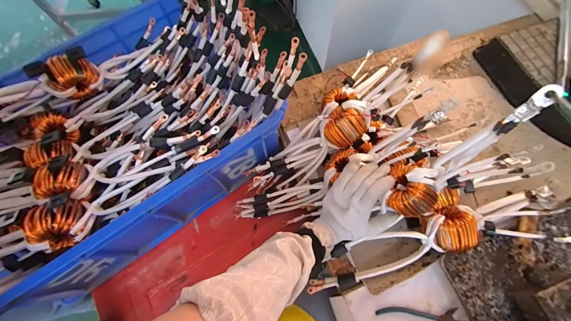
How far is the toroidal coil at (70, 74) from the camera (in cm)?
51.3
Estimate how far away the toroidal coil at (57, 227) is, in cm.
40.8
